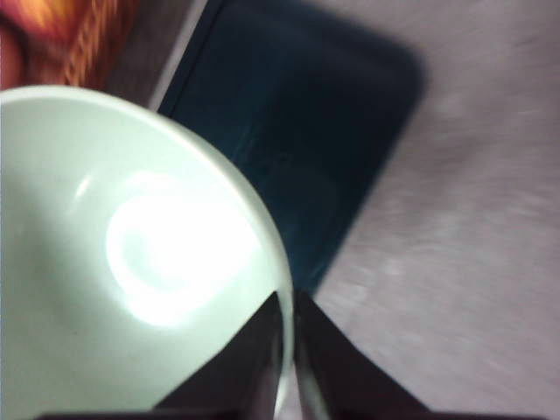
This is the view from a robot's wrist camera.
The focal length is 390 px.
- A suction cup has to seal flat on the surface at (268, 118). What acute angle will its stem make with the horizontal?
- 89°
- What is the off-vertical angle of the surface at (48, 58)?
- 88°
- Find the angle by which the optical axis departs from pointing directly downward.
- 12°
